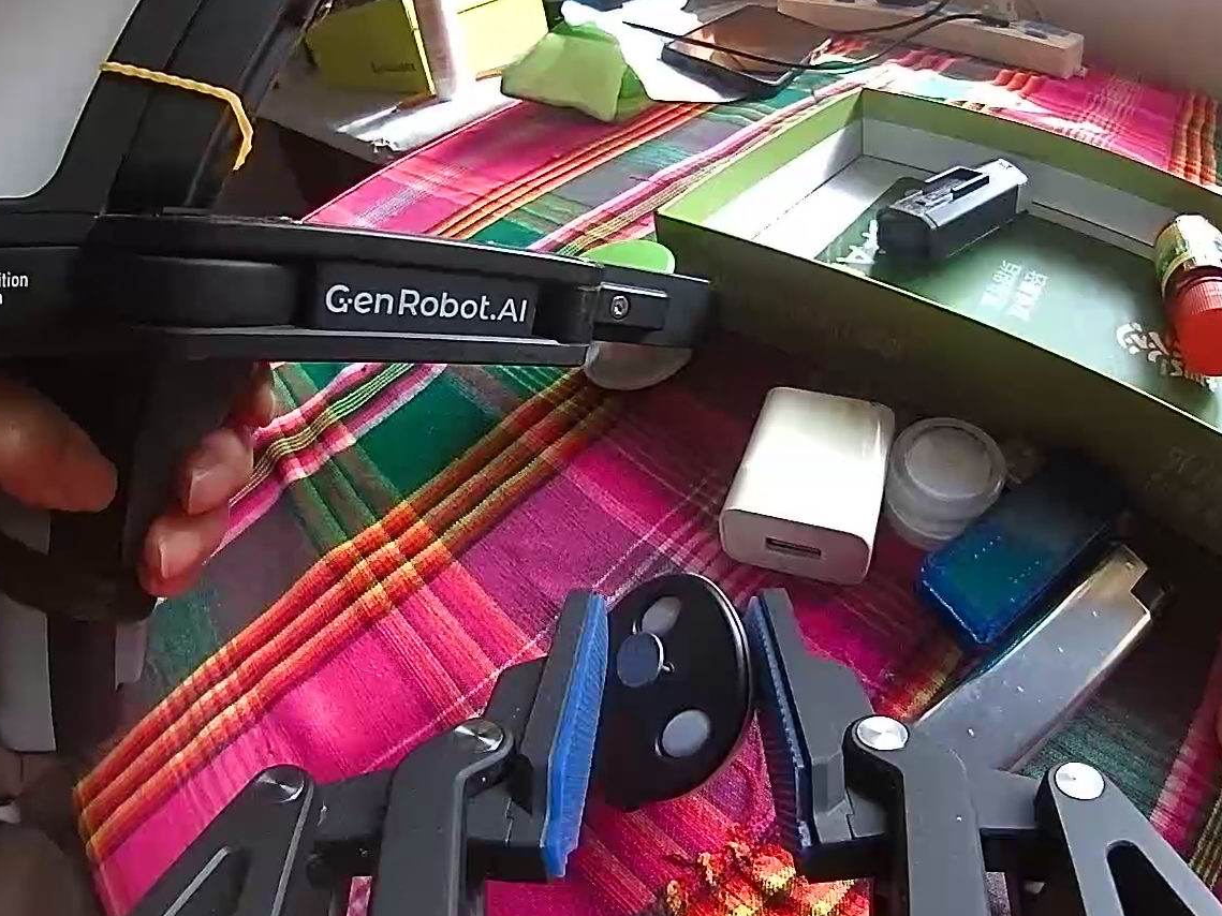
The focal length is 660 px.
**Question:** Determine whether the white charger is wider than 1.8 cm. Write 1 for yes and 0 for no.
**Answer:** 1

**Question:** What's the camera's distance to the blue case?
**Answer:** It's 12.4 cm away.

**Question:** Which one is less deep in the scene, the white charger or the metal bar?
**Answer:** The metal bar is the nearer one.

